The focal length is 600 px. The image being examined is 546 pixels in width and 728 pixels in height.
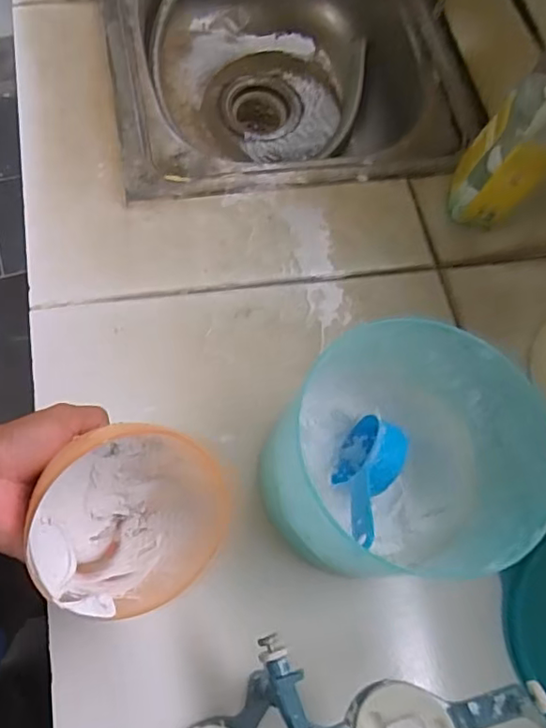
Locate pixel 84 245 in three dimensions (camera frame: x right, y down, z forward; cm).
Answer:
(-18.3, -11.5, 55.4)

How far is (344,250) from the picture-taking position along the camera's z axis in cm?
61.2

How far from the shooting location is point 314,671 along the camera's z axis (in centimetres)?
47.4

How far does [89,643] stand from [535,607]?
13.66 inches

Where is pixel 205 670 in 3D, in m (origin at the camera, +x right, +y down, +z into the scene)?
(-0.053, 0.230, 0.451)

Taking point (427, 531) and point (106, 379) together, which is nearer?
point (427, 531)

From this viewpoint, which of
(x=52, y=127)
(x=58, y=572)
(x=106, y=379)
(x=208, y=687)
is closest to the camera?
(x=58, y=572)

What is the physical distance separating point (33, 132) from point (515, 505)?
1.730ft

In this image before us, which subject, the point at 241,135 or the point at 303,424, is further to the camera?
the point at 241,135

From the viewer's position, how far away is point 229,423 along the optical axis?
0.53 metres

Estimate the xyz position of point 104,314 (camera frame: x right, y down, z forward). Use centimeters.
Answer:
(-15.8, -4.7, 53.8)

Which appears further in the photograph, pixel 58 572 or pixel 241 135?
pixel 241 135

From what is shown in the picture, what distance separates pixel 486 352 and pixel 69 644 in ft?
1.19

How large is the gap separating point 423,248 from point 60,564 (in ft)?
1.50

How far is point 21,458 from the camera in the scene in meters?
0.33

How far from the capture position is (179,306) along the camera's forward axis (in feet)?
1.81

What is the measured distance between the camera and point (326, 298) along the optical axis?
0.59 meters

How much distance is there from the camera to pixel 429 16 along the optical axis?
74.0 cm

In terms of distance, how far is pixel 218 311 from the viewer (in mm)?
555

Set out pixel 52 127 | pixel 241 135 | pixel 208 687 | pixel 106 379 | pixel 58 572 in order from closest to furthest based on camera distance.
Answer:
pixel 58 572
pixel 208 687
pixel 106 379
pixel 52 127
pixel 241 135

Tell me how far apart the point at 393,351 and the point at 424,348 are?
2.1 cm

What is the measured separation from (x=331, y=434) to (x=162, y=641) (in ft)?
0.68

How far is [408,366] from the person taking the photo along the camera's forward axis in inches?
18.39
